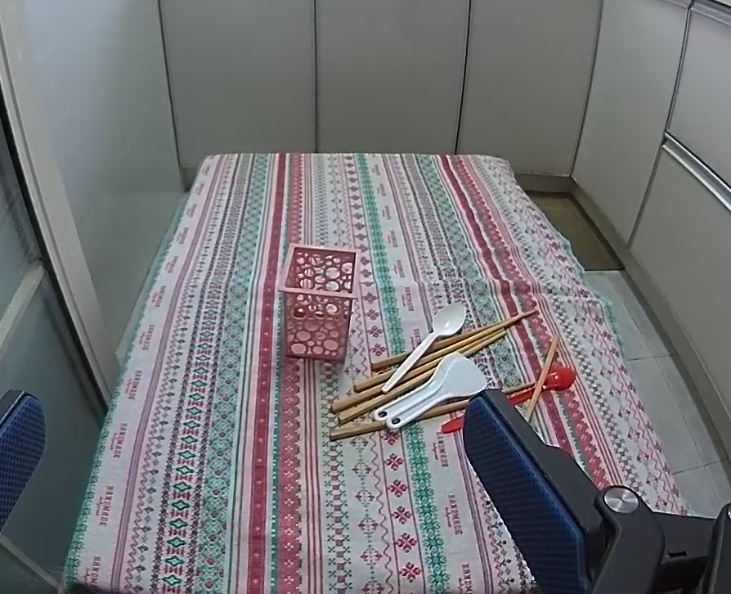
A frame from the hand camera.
**Question:** Estimate how far from the lens point (334,227) is. Use centimeters.
**Answer:** It's roughly 75.7 cm from the lens.

**Question:** Estimate how far from the lens point (257,578) is. Use centimeters.
**Answer:** It's roughly 36.4 cm from the lens.

**Question:** Estimate how far from the lens point (333,326) is. Use centimeters.
**Answer:** It's roughly 52.0 cm from the lens.

**Question:** Estimate how far from the lens point (15,480) is. Use centimeters.
**Answer:** It's roughly 8.6 cm from the lens.

